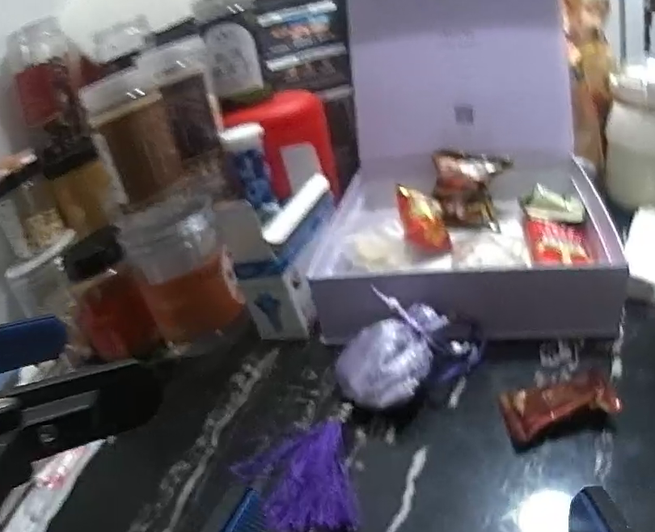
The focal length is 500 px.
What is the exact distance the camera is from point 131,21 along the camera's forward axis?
408 millimetres

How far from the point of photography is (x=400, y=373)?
28.4 centimetres

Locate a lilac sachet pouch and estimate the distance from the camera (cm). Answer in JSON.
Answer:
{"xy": [384, 363], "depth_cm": 29.1}

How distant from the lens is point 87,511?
28.3 centimetres

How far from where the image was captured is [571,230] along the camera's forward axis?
1.331 ft

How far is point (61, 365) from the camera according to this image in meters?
0.412

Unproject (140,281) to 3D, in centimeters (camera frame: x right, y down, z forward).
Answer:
(-15.0, 0.8, 37.9)

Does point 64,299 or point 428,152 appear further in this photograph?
point 428,152

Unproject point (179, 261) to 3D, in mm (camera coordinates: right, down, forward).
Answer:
(-110, -6, 361)

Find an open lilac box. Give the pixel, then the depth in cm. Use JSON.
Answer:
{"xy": [469, 310], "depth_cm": 32.6}

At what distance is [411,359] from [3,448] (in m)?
0.240

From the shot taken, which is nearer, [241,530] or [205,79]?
[241,530]

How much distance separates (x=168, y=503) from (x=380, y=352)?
165 mm

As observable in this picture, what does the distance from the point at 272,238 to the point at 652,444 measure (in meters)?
0.277

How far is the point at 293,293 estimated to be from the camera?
1.196ft

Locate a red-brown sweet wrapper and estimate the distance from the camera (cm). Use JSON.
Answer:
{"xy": [558, 415], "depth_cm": 24.6}

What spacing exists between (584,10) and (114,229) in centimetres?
49.7

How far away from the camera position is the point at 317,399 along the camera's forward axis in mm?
324

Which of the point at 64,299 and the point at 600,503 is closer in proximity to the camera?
the point at 600,503

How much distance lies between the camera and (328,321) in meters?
0.360
